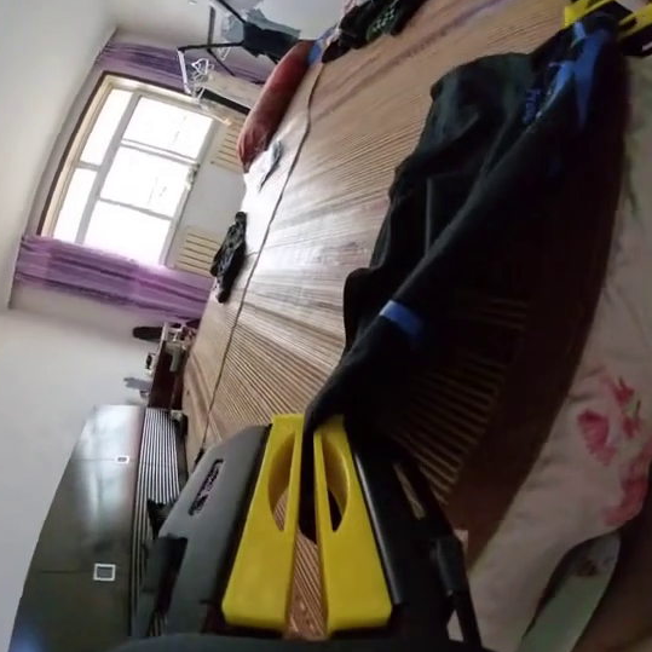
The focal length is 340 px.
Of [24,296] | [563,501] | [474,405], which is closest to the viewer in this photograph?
[563,501]

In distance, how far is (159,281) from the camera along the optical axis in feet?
15.625

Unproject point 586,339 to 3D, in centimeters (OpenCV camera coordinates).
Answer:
(25.2, -0.3, 28.2)

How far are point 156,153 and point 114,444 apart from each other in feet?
14.796

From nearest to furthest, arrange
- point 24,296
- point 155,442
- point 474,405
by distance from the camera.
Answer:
point 474,405, point 155,442, point 24,296

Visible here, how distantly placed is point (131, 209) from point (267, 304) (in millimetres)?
4736

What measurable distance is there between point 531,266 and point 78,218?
575.8cm

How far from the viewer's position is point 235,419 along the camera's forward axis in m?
1.068

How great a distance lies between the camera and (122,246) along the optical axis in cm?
463.2

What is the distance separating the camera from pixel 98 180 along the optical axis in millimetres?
4330

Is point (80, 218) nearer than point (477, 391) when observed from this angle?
No

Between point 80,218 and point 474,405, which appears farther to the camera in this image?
point 80,218

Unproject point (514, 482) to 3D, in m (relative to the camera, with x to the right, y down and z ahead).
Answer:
(0.191, 0.142, 0.285)

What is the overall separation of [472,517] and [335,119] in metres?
1.252

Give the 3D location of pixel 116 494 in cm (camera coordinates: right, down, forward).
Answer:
(-108.5, 80.7, 139.4)

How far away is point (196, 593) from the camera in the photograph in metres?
0.050

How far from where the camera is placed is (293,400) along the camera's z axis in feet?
2.486

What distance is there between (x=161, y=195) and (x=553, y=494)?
568.3cm

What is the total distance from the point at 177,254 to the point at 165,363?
277.7 cm

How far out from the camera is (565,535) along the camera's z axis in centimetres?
24.0

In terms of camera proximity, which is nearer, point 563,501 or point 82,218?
point 563,501

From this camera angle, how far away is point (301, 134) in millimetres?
1417

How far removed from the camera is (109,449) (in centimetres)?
182.5
